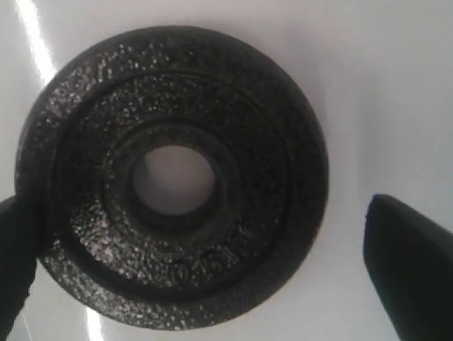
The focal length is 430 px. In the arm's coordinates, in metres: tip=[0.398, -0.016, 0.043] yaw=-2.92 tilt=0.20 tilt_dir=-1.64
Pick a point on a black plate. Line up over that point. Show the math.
Black plate: at (171, 178)
Where the gripper would land: (195, 188)
Offset right in the image ≈ -0.009 m
Offset up in the image ≈ 0.003 m
Image right, in the arm's axes = (cos(yaw), sin(yaw)) = (cos(-2.92), sin(-2.92)) = (-0.976, -0.220)
Image up, in the arm's axes = (-sin(yaw), cos(yaw)) = (0.220, -0.976)
Move = offset right × image right + offset up × image up = -0.009 × (-0.976, -0.220) + 0.003 × (0.220, -0.976) = (0.009, -0.001) m
Goal = tip + move = (0.398, -0.016) + (0.009, -0.001) = (0.407, -0.017) m
Distance to move = √(0.009² + (-0.001)²) = 0.009 m
Lined up before moving (within 0.02 m)? 0.009 < 0.02, so yes
